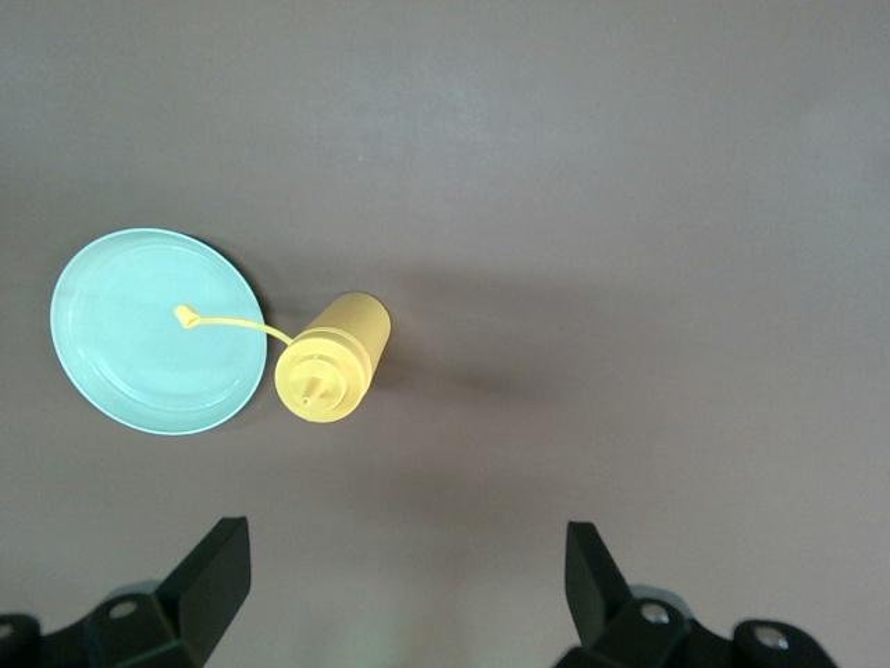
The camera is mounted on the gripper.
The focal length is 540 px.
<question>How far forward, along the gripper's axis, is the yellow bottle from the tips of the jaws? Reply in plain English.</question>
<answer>The yellow bottle is 19.5 centimeters ahead.</answer>
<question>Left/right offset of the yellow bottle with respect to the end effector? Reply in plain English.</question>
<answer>6.8 centimeters to the left to line up with the yellow bottle.</answer>
